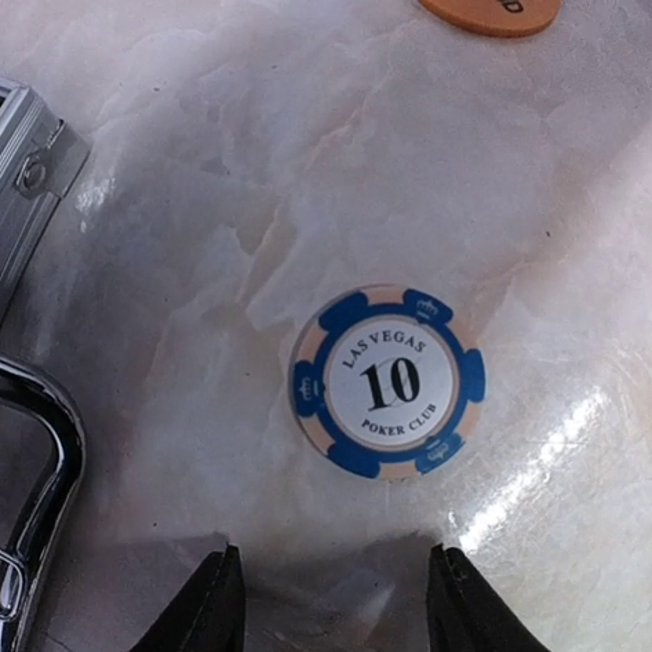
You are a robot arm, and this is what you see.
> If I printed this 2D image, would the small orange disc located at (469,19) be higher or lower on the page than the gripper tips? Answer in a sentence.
In the 2D image, the small orange disc located at (469,19) appears higher than the gripper tips.
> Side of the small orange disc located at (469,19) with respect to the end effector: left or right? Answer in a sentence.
Relative to the end effector, the small orange disc located at (469,19) falls on the right.
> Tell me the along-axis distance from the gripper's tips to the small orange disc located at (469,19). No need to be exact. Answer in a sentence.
Only counting the approach direction, the small orange disc located at (469,19) is forward of the fingertip plane by 0.07 meters.
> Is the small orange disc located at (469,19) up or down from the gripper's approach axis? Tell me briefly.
Move up.
